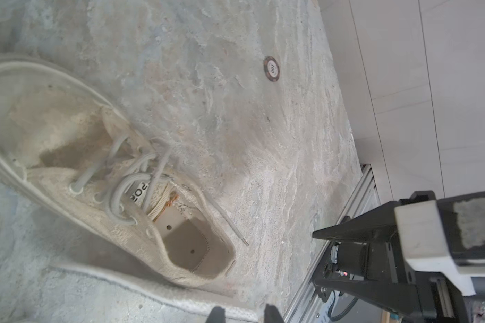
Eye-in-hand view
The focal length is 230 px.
Along where the gripper points, the separation between its tips and the shoe at (x=38, y=126) is 102mm.
To bring the jaws onto the shoe at (x=38, y=126) vertically in the wrist view, the gripper should travel 46mm up.
To be in line with the shoe at (x=38, y=126), the fingertips should slide 147mm left.
